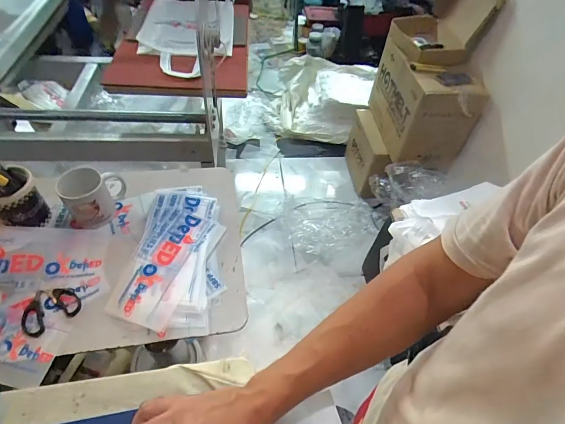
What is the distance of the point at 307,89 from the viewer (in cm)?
208.0

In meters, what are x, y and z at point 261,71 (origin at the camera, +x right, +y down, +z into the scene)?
(-0.161, -1.052, 2.614)

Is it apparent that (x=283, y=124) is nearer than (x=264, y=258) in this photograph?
No

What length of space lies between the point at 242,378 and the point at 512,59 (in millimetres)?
1353

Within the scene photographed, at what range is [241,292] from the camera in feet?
2.085

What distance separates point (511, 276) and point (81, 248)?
674 mm

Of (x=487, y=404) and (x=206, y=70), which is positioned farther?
(x=206, y=70)

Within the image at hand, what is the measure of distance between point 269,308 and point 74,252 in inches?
33.48

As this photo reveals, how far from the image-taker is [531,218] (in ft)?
0.899

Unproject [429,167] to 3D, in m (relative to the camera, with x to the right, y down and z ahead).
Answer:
(0.605, -0.181, 1.427)

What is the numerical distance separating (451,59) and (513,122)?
0.359 metres

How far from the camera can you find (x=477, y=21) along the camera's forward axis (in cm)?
150.2

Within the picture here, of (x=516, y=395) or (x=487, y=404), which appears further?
(x=487, y=404)

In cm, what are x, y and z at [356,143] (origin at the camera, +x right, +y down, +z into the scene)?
(37.1, -34.1, 173.5)

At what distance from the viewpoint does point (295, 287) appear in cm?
142.7

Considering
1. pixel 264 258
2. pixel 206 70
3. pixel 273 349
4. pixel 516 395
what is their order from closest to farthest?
pixel 516 395
pixel 206 70
pixel 273 349
pixel 264 258

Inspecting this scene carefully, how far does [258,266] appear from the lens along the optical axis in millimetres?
1485

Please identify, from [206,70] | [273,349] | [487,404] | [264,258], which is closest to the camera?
[487,404]

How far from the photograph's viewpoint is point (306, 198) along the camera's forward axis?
167.1cm

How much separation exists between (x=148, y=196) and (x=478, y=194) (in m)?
0.997

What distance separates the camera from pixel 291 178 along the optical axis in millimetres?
1874

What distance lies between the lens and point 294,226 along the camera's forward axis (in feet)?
5.195

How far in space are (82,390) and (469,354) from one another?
52.4 cm
